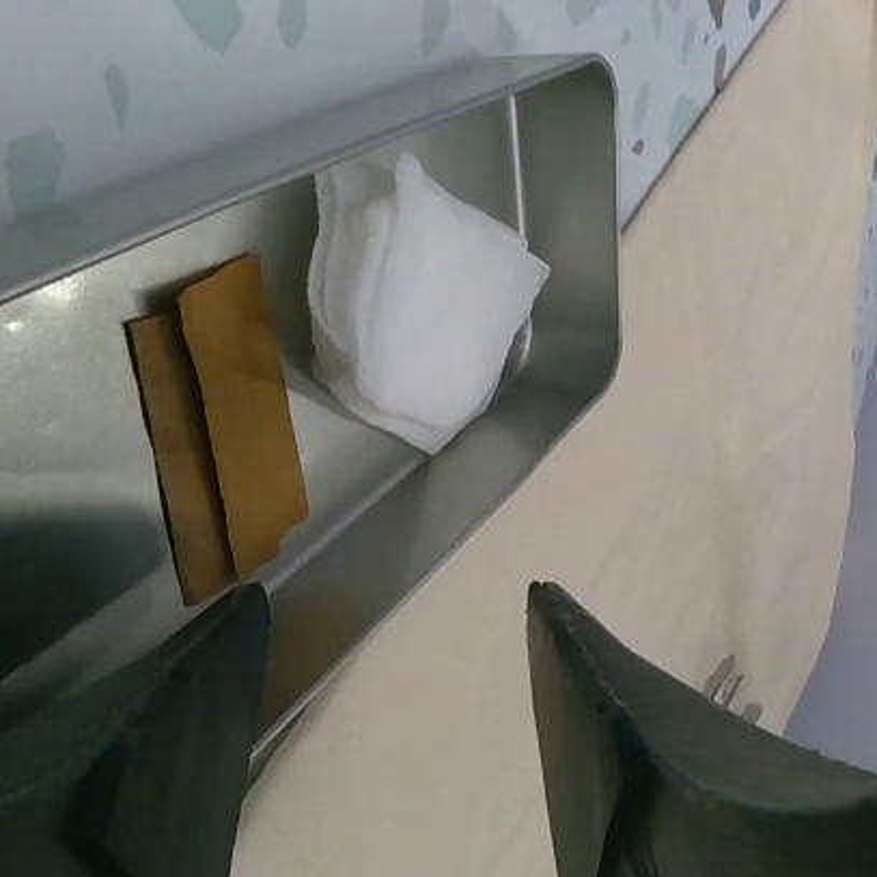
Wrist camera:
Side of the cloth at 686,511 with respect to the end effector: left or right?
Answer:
Right
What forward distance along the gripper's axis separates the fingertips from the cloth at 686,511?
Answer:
Around 165 mm
